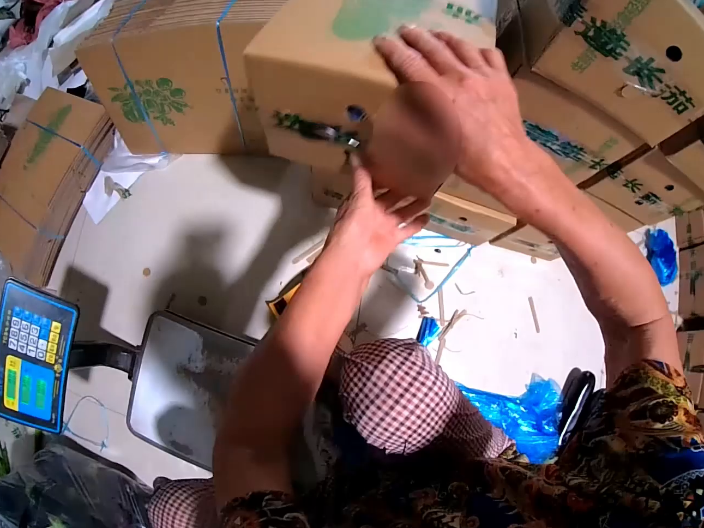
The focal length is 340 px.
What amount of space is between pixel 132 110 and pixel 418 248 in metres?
0.75

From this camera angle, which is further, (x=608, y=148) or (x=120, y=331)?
(x=120, y=331)

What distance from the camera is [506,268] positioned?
821mm

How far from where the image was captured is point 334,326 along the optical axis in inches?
12.66

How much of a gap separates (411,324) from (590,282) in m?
0.52

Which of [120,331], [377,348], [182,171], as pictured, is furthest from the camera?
[182,171]

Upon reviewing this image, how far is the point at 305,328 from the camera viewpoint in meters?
0.31

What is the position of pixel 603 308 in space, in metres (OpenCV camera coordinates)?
(0.228, 0.039, 0.239)

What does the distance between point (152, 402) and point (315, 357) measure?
1.688 feet

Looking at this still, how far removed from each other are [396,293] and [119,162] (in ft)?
2.63

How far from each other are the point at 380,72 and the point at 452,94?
2.71 inches

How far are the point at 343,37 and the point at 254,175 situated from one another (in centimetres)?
59.6

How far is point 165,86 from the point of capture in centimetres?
53.6

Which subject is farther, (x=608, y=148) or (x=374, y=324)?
(x=374, y=324)

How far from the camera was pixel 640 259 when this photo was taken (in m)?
0.21

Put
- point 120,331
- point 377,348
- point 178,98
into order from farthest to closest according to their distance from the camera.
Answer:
point 120,331
point 178,98
point 377,348

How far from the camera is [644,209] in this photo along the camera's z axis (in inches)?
17.00

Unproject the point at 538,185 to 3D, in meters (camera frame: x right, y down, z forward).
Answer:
(0.135, -0.057, 0.212)

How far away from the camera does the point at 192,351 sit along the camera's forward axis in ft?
1.99

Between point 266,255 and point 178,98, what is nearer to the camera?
point 178,98

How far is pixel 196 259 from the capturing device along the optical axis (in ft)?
2.42

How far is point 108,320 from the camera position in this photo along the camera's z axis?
26.18 inches

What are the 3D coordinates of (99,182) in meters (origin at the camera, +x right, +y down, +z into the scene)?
(-0.695, -0.227, 0.706)
